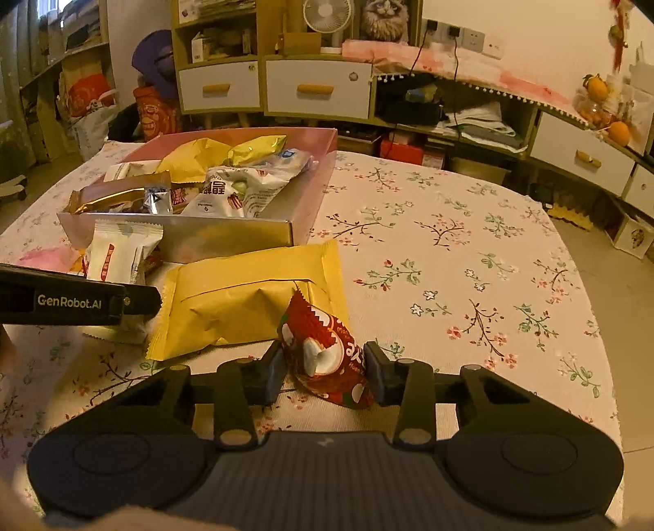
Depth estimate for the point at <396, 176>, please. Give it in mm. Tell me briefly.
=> The estimated depth of the point at <396, 176> from the camera is 338 millimetres.
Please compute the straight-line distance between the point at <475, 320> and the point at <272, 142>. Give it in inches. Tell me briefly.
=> Going straight from the point at <475, 320> to the point at <272, 142> covers 10.1 inches.
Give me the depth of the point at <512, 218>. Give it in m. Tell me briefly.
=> The camera sees the point at <512, 218> at a depth of 0.292 metres.
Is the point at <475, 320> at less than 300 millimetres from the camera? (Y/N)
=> Y
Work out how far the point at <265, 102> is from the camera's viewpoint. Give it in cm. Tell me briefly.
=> From where the picture was taken, the point at <265, 102> is about 95.2 centimetres away.
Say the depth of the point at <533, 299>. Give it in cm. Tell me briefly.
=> In camera coordinates, the point at <533, 299> has a depth of 20.5 centimetres.
